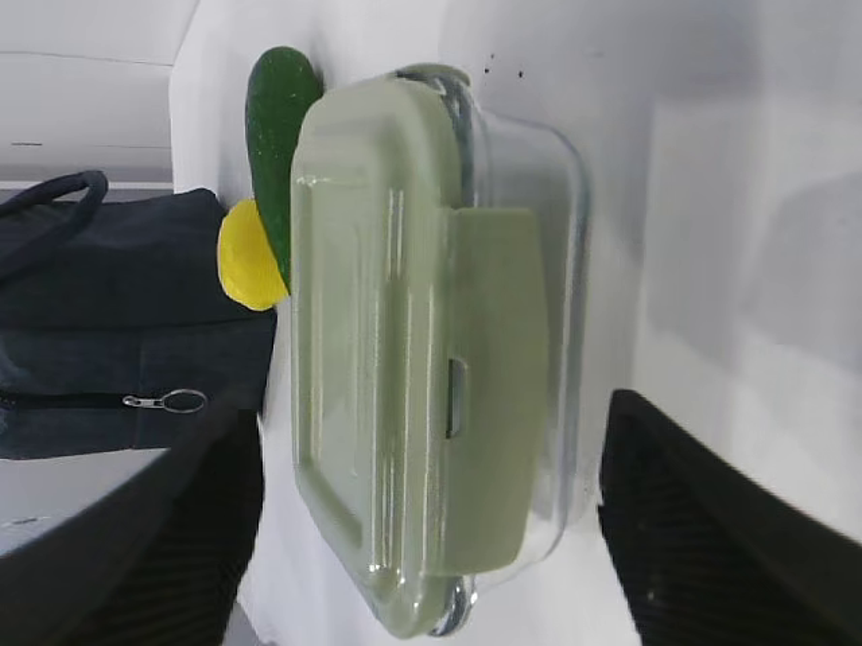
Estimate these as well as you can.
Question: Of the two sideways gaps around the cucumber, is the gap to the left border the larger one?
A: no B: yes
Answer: A

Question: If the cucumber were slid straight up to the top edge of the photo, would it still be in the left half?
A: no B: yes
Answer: B

